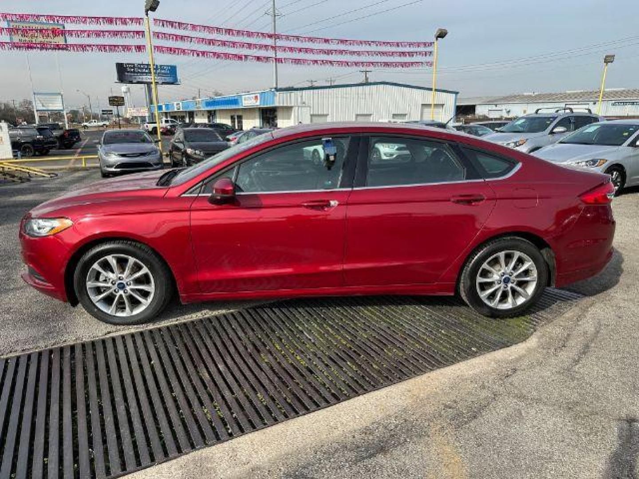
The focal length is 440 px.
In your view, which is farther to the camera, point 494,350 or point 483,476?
point 494,350

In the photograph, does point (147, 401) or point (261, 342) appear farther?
point (261, 342)

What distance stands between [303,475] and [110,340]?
204 centimetres

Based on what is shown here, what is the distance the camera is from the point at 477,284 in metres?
3.68

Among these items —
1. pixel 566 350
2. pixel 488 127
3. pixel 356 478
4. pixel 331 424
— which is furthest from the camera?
pixel 488 127

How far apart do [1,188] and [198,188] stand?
1080cm

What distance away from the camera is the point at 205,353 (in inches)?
128

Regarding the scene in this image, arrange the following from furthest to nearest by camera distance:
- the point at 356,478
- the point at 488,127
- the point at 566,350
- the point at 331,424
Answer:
the point at 488,127 → the point at 566,350 → the point at 331,424 → the point at 356,478

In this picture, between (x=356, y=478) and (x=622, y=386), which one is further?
(x=622, y=386)

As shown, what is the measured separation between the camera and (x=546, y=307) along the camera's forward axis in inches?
158

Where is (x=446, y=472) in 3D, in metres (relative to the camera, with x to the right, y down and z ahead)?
(0.63, 1.16, 2.18)

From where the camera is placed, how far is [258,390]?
282 centimetres

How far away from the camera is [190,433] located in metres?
2.46

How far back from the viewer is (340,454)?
2.31 metres

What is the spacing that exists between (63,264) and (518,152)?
12.5 ft

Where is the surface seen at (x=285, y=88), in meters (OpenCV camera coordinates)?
(-2.95, -12.90, 37.53)

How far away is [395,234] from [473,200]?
69 centimetres

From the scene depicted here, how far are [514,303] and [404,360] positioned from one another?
1244 mm

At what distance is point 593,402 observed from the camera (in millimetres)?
2701

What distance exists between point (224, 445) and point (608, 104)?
220 feet

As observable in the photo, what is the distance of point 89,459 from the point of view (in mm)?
2273

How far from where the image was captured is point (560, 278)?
147 inches

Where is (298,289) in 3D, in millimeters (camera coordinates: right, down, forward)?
(-173, 410, 3598)
